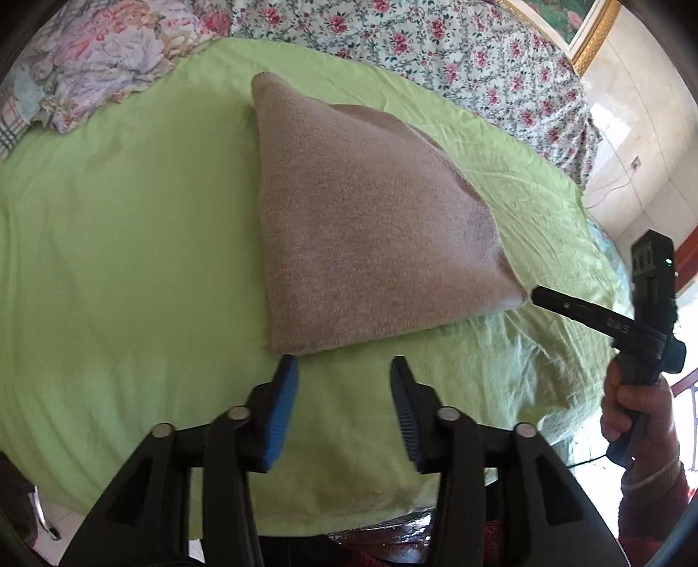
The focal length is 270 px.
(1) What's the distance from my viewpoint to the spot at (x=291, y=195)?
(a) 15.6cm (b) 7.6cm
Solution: a
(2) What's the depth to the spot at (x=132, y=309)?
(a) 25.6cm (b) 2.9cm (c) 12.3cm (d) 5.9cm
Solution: c
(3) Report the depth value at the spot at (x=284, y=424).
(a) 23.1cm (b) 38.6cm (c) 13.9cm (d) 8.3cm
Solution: d
